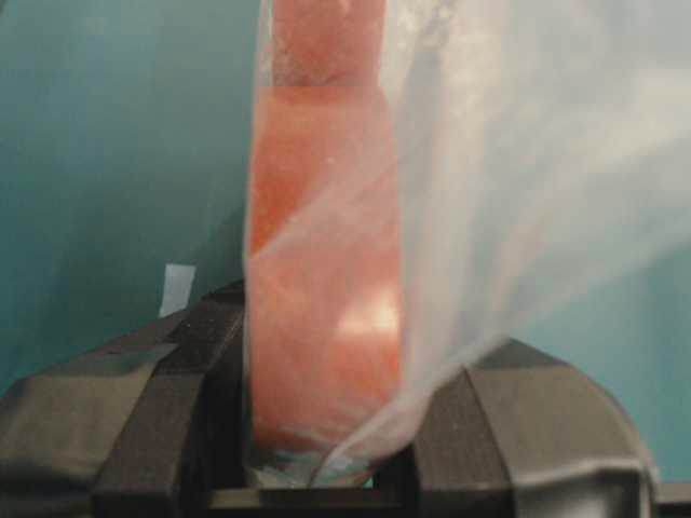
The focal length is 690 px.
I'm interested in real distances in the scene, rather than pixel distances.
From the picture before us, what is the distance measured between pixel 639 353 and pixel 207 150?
0.114 meters

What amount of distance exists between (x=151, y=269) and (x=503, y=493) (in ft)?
0.348

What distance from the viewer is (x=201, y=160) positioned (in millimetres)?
167

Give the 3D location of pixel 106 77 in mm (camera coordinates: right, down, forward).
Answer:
(-58, -45, 174)

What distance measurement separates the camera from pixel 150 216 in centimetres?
16.1

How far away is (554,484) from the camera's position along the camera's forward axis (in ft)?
0.228

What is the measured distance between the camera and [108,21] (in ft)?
0.592

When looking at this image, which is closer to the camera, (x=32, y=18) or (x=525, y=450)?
(x=525, y=450)

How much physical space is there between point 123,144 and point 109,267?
32mm

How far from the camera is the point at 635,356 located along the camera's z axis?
0.162 metres

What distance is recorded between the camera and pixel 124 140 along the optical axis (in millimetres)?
168

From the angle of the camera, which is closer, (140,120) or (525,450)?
(525,450)

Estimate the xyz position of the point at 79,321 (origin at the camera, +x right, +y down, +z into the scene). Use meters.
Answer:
(-0.055, 0.014, 0.150)

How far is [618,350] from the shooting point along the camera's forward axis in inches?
6.39

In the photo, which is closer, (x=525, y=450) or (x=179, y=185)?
(x=525, y=450)

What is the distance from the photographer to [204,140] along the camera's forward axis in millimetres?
169

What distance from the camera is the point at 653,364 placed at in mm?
162

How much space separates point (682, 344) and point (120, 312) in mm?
131

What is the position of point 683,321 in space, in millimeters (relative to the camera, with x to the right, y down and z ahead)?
(85, 16, 165)

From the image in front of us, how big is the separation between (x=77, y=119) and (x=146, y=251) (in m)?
0.041

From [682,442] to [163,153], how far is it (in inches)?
5.49
